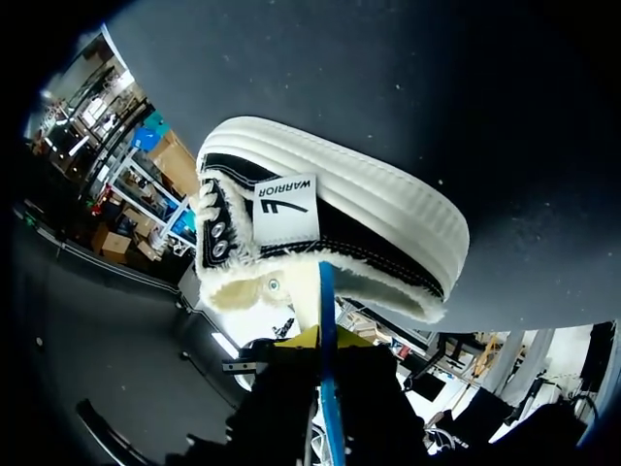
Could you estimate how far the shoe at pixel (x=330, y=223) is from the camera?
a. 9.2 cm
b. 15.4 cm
a
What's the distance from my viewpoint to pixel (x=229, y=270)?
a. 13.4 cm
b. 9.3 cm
b
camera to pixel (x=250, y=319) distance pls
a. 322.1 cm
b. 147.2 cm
a
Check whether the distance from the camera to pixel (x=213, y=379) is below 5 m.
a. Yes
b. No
a
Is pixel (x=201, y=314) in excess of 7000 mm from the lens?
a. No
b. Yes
a
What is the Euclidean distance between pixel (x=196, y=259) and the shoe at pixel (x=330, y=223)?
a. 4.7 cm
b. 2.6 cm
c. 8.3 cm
c
